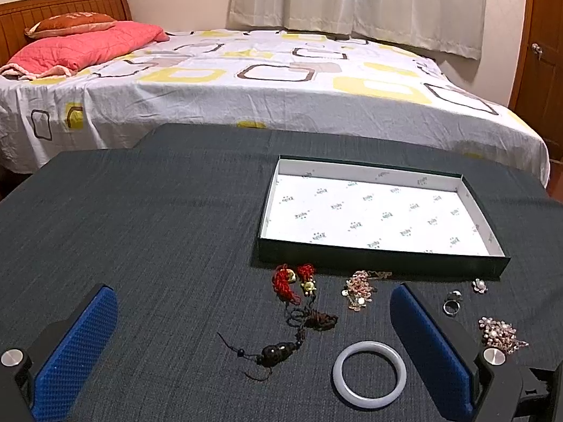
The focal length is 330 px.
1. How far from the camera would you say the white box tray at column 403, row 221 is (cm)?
44.2
